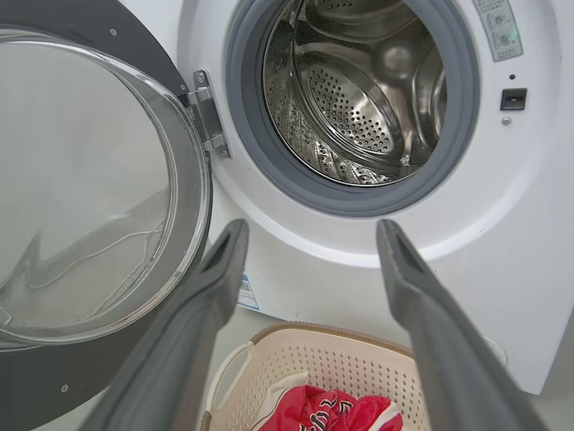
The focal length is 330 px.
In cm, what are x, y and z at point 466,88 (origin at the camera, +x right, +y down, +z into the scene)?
(19.0, -13.6, 33.5)

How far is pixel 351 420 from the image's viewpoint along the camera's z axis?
48.1 centimetres

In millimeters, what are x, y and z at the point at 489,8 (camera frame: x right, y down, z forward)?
(191, -197, 291)

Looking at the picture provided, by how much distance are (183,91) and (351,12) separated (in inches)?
17.38

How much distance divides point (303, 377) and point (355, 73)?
2.166 feet

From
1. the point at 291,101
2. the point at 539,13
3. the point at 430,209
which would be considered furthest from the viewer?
the point at 291,101

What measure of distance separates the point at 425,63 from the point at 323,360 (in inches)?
24.62

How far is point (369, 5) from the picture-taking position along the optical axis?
659 mm

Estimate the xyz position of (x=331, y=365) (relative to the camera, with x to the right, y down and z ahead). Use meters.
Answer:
(0.076, 0.261, 0.566)

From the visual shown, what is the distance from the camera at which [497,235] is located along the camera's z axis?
382 millimetres

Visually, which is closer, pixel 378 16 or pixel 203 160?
pixel 203 160

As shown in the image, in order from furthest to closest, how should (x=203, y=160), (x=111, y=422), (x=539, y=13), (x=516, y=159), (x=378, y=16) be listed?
(x=378, y=16) → (x=203, y=160) → (x=516, y=159) → (x=539, y=13) → (x=111, y=422)

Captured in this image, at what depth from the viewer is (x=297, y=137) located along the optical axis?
795 mm

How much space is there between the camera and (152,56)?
43.6cm

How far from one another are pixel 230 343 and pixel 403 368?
0.397 metres

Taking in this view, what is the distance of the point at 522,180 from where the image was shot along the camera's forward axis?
0.345 meters

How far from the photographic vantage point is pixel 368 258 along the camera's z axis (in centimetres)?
51.8

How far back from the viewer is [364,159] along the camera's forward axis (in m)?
0.813

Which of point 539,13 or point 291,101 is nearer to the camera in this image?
point 539,13

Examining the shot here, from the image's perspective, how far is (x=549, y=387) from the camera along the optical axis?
521mm

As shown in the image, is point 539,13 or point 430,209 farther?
point 430,209

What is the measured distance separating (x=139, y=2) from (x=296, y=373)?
646mm

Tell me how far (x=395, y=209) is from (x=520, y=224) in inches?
5.98
